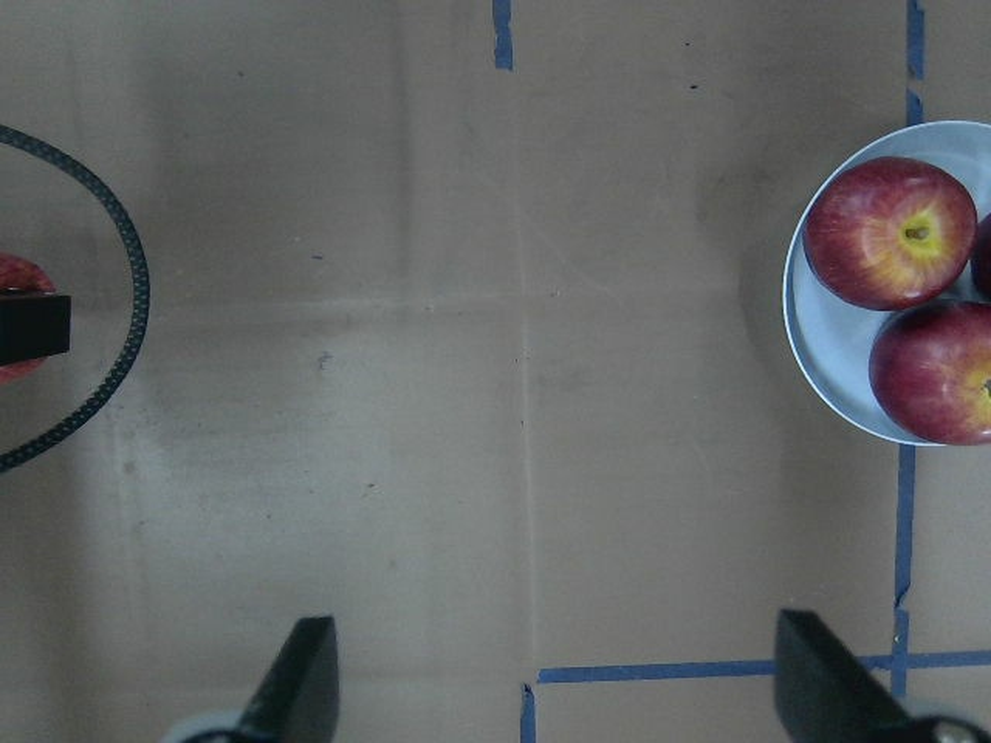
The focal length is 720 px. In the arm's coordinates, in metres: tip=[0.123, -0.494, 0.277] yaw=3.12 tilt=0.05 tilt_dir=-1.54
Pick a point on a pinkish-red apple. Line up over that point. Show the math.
Pinkish-red apple: pixel (892, 225)
Where the gripper would land: (523, 443)
Offset right in the picture ≈ 0.181 m
Offset up in the picture ≈ 0.116 m
Picture right, in the arm's axes = (cos(yaw), sin(yaw)) = (cos(3.12), sin(3.12)) = (-1.000, 0.022)
Picture up, in the arm's axes = (-sin(yaw), cos(yaw)) = (-0.022, -1.000)
Move = offset right × picture right + offset up × picture up = 0.181 × (-1.000, 0.022) + 0.116 × (-0.022, -1.000) = (-0.184, -0.112) m
Goal = tip + move = (0.123, -0.494) + (-0.184, -0.112) = (-0.061, -0.606) m
Distance to move = √((-0.184)² + (-0.112)²) = 0.215 m
Lined up before the move (within 0.02 m)? 0.215 ≥ 0.02, so no
